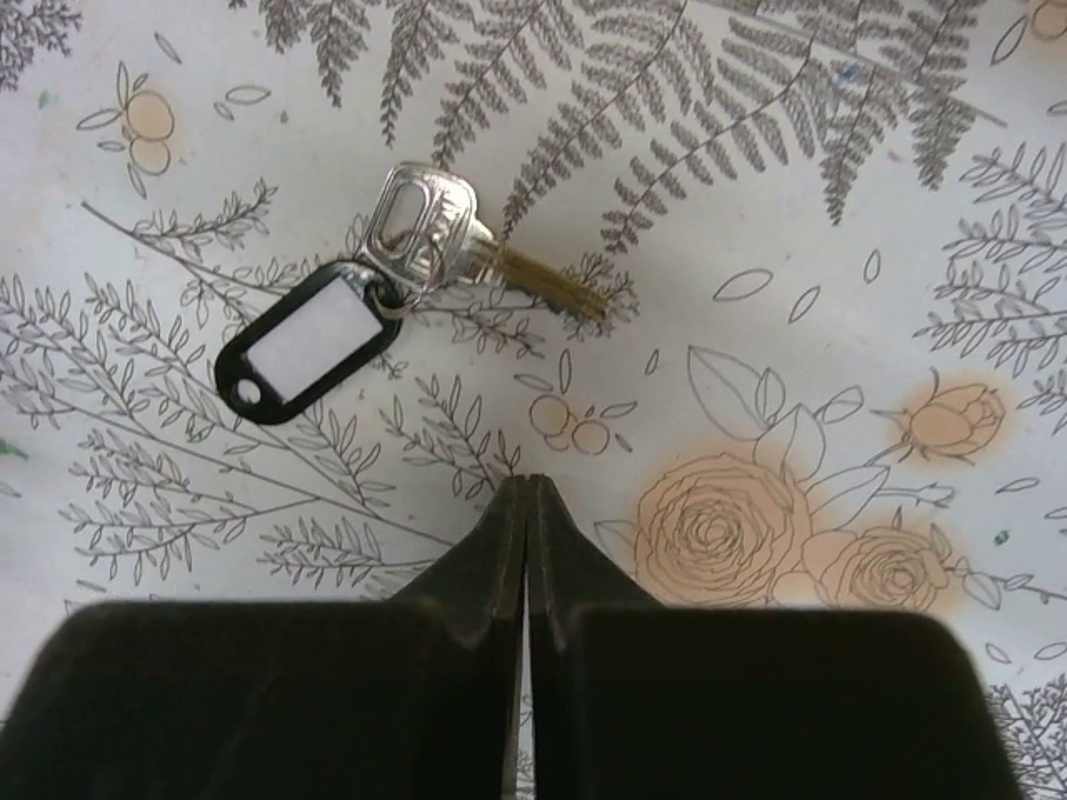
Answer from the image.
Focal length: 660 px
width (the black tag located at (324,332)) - 22 millimeters
